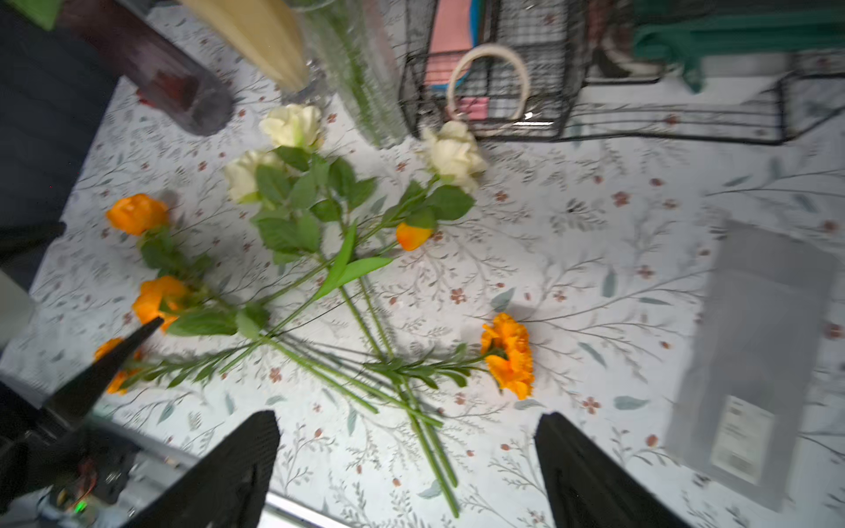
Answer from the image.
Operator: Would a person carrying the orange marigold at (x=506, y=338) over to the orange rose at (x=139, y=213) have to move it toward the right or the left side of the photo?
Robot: left
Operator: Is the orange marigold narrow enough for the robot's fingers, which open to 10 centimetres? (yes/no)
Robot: yes
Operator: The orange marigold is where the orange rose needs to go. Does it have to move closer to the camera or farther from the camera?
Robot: closer
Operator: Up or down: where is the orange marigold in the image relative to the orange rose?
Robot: down
